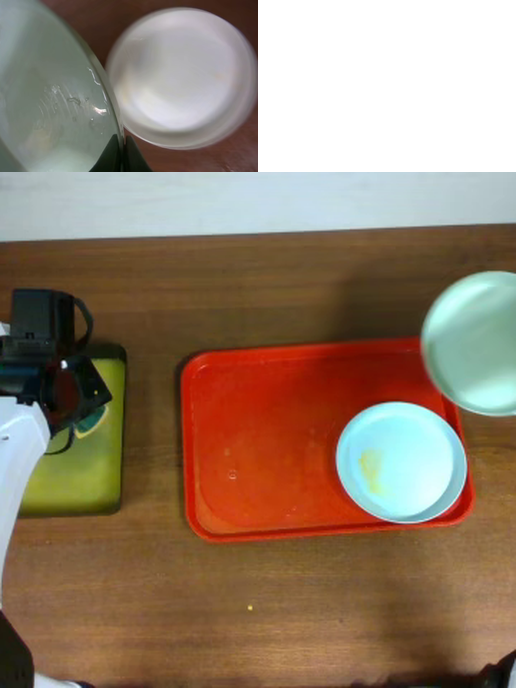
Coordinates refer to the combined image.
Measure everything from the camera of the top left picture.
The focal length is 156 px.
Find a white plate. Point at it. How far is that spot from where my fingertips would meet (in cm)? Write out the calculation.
Where the fingertips would meet: at (121, 142), depth: about 9.5 cm
White plate: at (183, 76), depth: about 21.8 cm
Ahead = object depth - fingertip depth = 21.8 - 9.5 = 12.3 cm
Right of the fingertips: about 8.6 cm
Down from the fingertips: about -4.7 cm
Straight-line distance = sqrt(ahead^2 + right^2 + down^2) = sqrt(12.3^2 + 8.6^2 + (-4.7)^2) = 15.7 cm
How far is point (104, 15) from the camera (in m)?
0.30
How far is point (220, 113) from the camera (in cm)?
18.9
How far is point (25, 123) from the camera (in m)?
0.13
